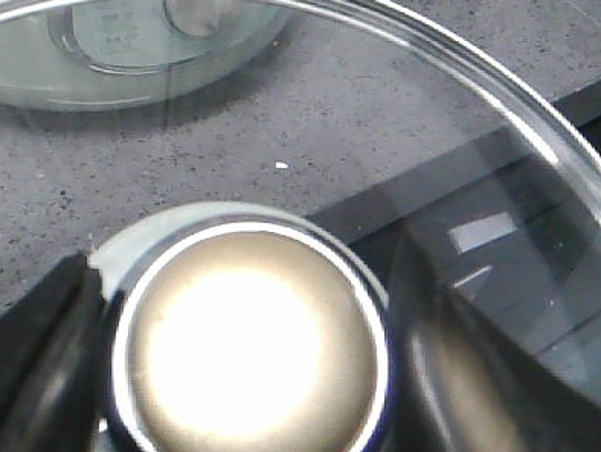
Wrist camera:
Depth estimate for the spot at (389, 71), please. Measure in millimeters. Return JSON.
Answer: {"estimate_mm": 430}
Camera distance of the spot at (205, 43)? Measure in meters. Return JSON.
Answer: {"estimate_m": 0.34}
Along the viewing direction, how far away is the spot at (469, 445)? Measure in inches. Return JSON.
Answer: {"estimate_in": 4}
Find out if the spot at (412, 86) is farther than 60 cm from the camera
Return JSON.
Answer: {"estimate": false}
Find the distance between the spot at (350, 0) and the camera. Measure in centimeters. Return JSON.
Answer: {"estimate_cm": 20}
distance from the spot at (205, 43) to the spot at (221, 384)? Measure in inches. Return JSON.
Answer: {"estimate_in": 10}
